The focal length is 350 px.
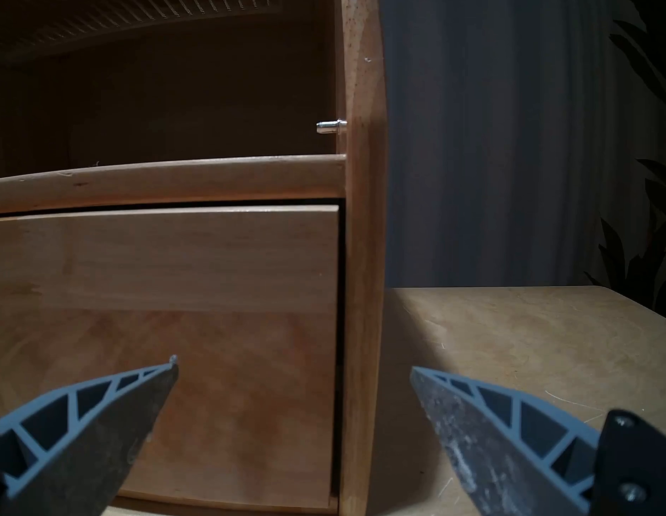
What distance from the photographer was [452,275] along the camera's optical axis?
102.8cm

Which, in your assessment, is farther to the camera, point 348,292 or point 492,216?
point 492,216

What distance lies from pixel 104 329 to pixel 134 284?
0.026 meters

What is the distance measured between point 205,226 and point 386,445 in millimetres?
179

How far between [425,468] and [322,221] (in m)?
0.166

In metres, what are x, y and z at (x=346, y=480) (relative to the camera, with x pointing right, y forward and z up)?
(0.008, 0.150, -0.102)

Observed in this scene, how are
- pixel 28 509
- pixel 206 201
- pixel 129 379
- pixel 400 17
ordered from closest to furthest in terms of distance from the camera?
1. pixel 28 509
2. pixel 129 379
3. pixel 206 201
4. pixel 400 17

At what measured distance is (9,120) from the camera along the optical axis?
1.061ft

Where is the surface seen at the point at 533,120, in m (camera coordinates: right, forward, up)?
(0.570, 0.953, 0.387)

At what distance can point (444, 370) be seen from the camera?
0.984ft

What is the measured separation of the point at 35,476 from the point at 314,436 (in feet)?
0.370

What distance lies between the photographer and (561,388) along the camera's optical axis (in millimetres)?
269

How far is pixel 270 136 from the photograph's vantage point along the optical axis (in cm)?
45.2

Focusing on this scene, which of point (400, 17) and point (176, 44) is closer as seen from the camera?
point (176, 44)

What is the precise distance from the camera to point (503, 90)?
0.934m

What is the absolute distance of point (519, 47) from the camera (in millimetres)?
915

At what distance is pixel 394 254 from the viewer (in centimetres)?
99.9
